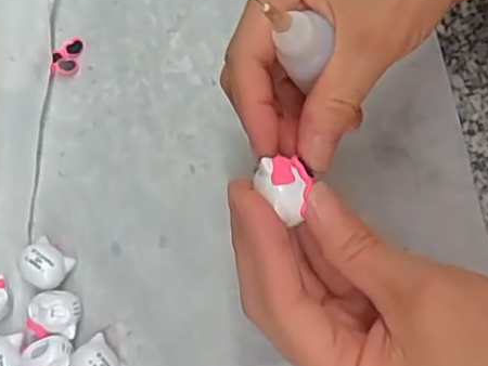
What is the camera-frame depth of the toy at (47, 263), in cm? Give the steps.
Edges: (23, 251), (64, 282)
Real size across the line of sight: about 2.7 cm
Apparent size = sqrt((64 - 23)^2 + (282 - 251)^2) = 51 px
Focal length: about 610 px
Depth = focal length * real size / apparent size = 610 * 2.7 / 51 = 32.3 cm
